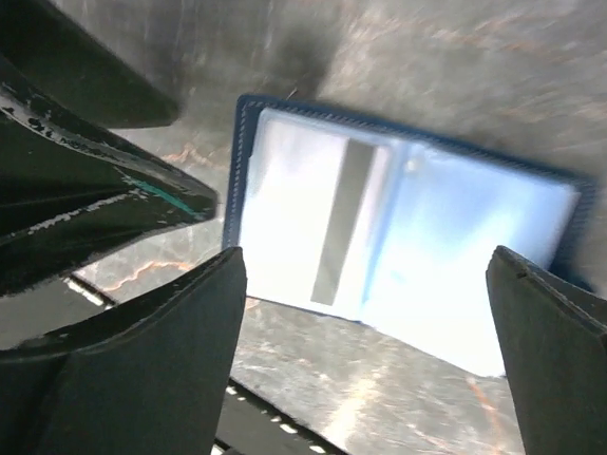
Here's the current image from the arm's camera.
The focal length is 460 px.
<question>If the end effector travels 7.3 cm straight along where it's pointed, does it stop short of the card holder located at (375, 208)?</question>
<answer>no</answer>
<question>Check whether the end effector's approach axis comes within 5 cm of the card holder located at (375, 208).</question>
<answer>yes</answer>
